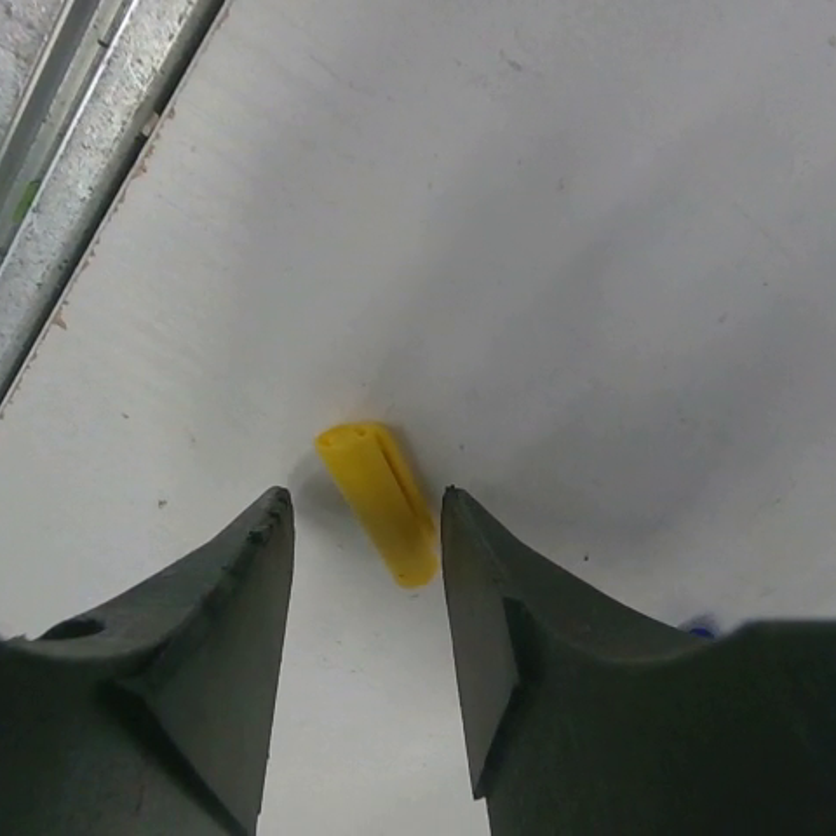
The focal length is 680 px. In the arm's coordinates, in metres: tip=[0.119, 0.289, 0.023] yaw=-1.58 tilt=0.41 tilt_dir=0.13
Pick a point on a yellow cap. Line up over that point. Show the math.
Yellow cap: at (361, 453)
Spot straight below the gripper: (367, 503)
Offset right in the image: about -0.001 m
Offset up in the image: about 0.014 m
Image right, in the arm's axes = (cos(yaw), sin(yaw)) = (cos(-1.58), sin(-1.58)) = (-0.009, -1.000)
Image up, in the arm's axes = (-sin(yaw), cos(yaw)) = (1.000, -0.009)
Move = offset right * image right + offset up * image up = -0.001 * (-0.009, -1.000) + 0.014 * (1.000, -0.009) = (0.014, 0.001) m
New position = tip + move = (0.119, 0.289) + (0.014, 0.001) = (0.133, 0.290) m
Distance to move = sqrt(0.014^2 + 0.001^2) = 0.014 m
Already lined up (within 0.02 m)? 0.014 < 0.02, so yes
